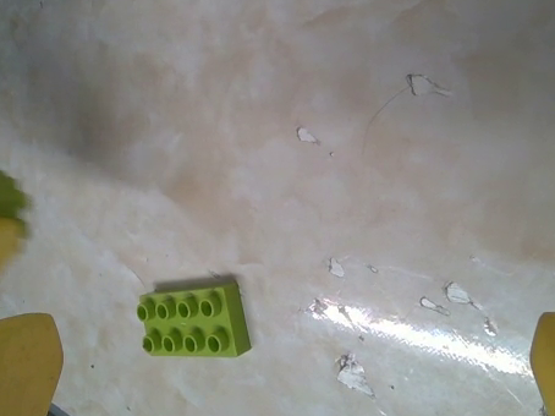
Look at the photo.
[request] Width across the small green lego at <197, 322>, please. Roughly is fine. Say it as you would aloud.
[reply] Three centimetres.
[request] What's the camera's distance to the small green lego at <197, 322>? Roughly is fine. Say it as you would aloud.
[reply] Twenty-three centimetres.
